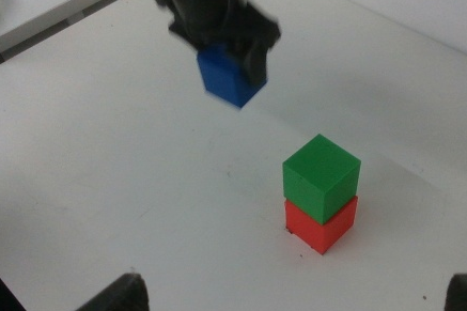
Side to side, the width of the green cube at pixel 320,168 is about 6.8 centimeters.
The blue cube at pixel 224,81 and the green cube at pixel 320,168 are 13.3 centimeters apart.
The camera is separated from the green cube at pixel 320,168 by 41.9 centimeters.
